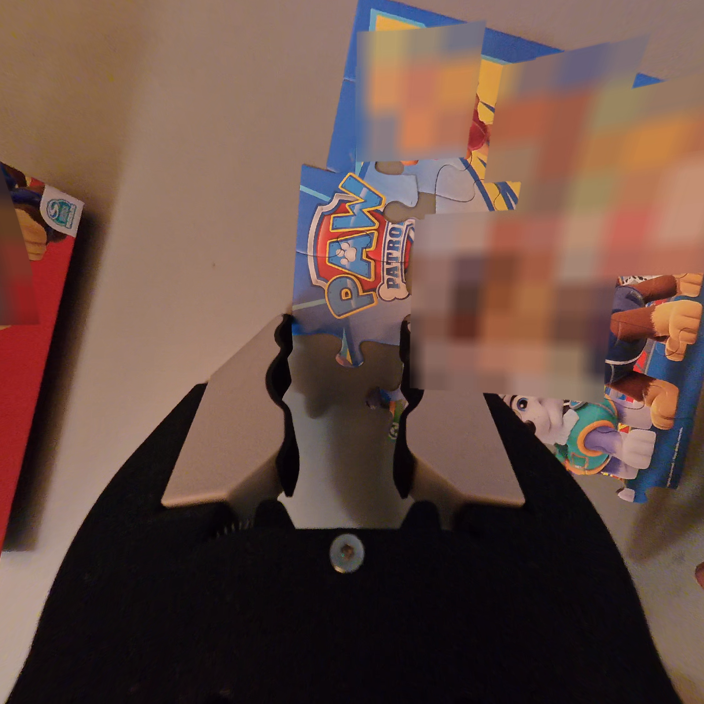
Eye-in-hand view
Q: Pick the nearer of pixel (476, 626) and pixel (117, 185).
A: Pixel (476, 626)
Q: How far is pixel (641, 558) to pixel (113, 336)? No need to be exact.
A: 12 inches
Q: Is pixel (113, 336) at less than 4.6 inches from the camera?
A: Nope
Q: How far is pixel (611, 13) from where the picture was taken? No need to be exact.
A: 6 inches
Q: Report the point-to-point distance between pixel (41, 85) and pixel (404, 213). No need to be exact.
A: 7 inches
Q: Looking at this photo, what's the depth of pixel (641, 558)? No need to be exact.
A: 7 inches
